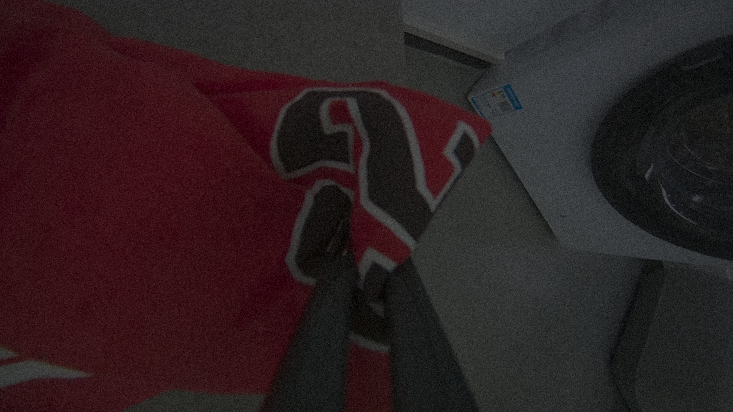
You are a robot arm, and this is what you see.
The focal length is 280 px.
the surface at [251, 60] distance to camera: 16.1 cm
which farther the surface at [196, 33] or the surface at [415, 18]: The surface at [415, 18]
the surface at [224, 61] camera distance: 15.4 cm
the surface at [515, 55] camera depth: 63.6 cm
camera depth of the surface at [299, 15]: 17.9 cm
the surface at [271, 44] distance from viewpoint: 16.8 cm
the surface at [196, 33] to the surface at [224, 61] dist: 1.9 cm
